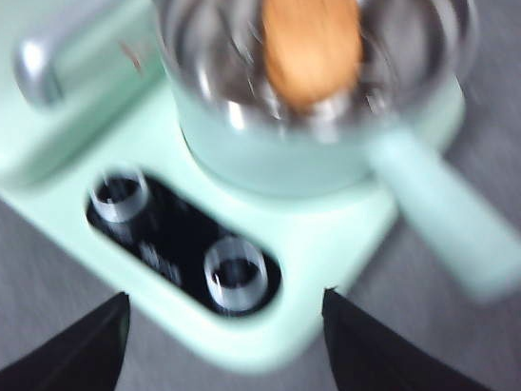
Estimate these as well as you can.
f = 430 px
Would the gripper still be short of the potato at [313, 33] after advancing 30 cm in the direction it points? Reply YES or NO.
NO
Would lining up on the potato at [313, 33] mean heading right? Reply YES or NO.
YES
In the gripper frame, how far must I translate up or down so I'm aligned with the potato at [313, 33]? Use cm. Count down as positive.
-7.3
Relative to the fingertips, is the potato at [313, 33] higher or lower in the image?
higher
